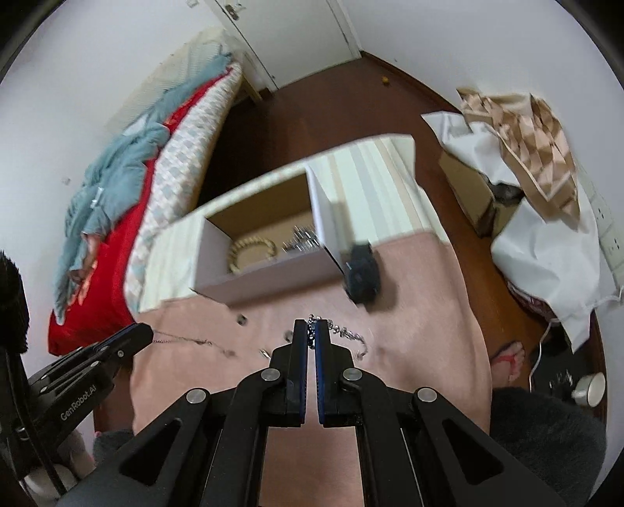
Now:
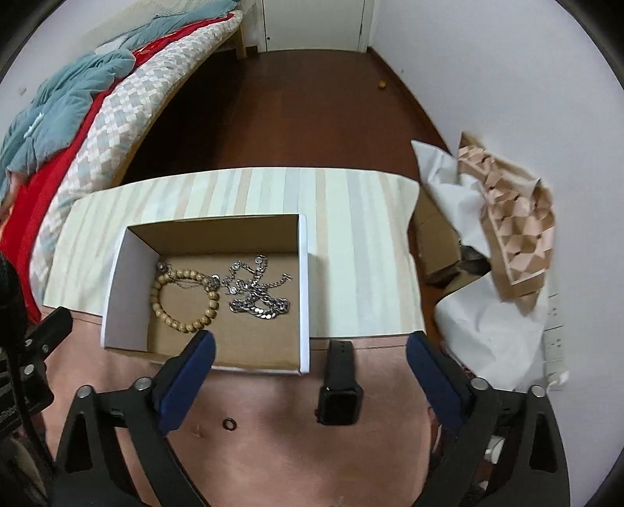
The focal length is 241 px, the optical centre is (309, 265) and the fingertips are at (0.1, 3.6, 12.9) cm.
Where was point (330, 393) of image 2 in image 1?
[352, 270]
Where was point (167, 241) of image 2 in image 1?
[233, 222]
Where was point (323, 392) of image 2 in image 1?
[347, 270]
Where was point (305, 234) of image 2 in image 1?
[314, 181]
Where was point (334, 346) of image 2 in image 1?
[356, 247]
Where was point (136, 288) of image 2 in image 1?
[216, 255]
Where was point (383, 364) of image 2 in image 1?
[403, 255]
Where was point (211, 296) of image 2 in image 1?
[269, 246]
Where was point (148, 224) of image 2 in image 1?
[218, 210]
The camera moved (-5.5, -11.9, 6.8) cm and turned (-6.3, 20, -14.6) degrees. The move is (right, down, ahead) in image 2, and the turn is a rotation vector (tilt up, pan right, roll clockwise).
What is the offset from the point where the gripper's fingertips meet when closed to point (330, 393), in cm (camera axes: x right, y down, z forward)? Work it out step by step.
Match in image 1: (352, 270)
Lens distortion: too large to triangulate
Estimated depth ≈ 15.8 cm
Right of the camera ≈ 1.5 cm
Down from the camera ≈ 9.4 cm
From the fingertips = (right, down, depth) − fingertips = (1.5, 9.4, 15.8) − (0.1, 3.6, 12.9) = (1.4, 5.8, 2.9) cm
Between the fingers? no
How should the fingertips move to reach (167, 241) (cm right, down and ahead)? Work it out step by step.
Match in image 1: (233, 222)
Lens distortion: large, but it mostly cancels out here
Corrected for the turn = (233, 222) rotated by (6.3, -20, 14.6) degrees = (142, 148)
Shift in y = 148 − 241 = -93 px
Pixels from centre = 148 − 265 = -117 px
Depth = (focal length × move down − pixels from centre × move ahead) / shift = (241 × (-11.9) − (-117) × 6.8) / (-93) = (-2867.9 − (-795.6)) / (-93) = -2072.3 / (-93) = 22.3 cm
Right of the camera ≈ -15.2 cm
Down from the camera ≈ -2.5 cm
From the fingertips = (right, down, depth) − fingertips = (-15.2, -2.5, 22.3) − (0.1, 3.6, 12.9) = (-15.3, -6.1, 9.4) cm
Between the fingers? no
